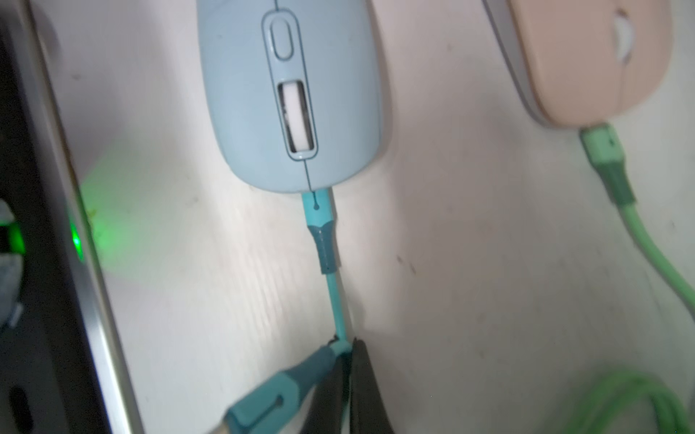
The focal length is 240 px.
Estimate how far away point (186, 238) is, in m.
0.093
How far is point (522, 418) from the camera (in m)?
0.094
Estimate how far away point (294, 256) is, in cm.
9.4
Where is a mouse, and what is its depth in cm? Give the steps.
Pixel: (293, 83)
Edge pixels: (206, 98), (380, 89)
Size in the image = √((380 - 206)² + (98 - 89)²) = 174 px
Real size ≈ 6.1 cm
Distance = focal length · real size / size in the image = 240 · 6.1 / 174 = 8.4 cm
